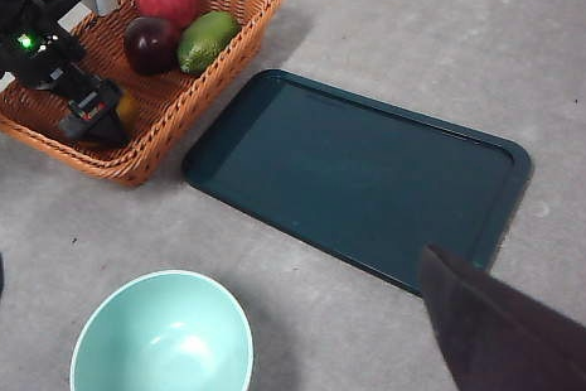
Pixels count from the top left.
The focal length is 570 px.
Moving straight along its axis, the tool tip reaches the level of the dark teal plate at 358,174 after 339mm.
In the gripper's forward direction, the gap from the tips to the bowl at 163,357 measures 225mm.
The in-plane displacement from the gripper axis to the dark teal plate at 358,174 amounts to 128mm to the right and 143mm down.
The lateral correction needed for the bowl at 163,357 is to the left.
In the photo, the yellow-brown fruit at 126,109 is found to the left of the gripper.
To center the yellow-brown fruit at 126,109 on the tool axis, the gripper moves 81mm to the left and 109mm down.
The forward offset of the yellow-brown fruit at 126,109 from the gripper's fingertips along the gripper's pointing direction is 414mm.
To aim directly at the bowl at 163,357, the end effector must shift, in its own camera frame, down.
